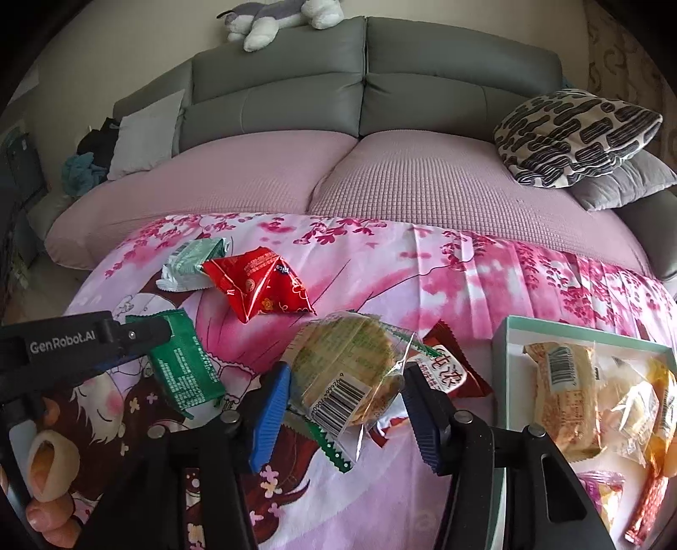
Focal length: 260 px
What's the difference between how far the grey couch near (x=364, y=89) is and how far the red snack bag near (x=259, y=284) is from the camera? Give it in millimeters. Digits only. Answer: 490
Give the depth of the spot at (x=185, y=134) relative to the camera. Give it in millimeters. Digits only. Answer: 795
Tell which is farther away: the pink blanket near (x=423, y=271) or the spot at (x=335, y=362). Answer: pink blanket near (x=423, y=271)
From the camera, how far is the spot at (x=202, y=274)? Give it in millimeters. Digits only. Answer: 209
